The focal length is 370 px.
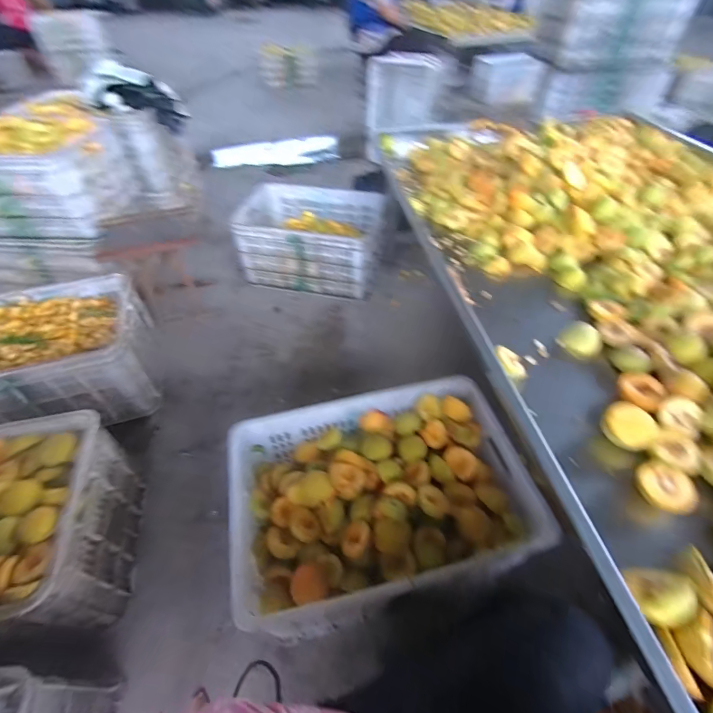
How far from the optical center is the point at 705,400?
1.796ft

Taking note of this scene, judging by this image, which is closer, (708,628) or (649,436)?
(708,628)

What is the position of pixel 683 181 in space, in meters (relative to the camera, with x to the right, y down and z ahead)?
(0.854, -0.456, 0.966)

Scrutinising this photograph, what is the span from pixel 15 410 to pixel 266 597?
2.771 feet

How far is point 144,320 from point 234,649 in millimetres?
913

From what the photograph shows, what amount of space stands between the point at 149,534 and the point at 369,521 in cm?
52.3

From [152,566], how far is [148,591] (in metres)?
0.05

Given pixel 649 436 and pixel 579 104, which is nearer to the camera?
pixel 649 436

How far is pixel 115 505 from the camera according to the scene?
2.476ft

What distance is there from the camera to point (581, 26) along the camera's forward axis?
1391 mm

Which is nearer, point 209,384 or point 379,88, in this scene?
point 209,384

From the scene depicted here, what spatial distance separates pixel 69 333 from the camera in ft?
3.22

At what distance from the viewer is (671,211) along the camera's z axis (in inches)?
34.58

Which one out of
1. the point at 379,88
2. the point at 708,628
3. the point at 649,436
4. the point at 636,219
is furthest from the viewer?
the point at 379,88

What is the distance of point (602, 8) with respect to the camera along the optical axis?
52.63 inches

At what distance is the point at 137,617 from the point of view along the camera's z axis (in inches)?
29.75

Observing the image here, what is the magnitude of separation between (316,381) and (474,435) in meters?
0.53

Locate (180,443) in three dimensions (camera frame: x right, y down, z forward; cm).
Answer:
(-49.1, 24.3, 103.4)

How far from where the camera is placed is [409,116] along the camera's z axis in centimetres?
196.4

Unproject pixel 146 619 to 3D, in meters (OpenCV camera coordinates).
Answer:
(-0.430, 0.539, 0.758)

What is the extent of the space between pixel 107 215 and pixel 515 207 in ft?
4.20

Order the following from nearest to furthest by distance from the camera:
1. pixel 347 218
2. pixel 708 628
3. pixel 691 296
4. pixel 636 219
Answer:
1. pixel 708 628
2. pixel 691 296
3. pixel 636 219
4. pixel 347 218

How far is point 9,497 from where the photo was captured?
0.67 metres
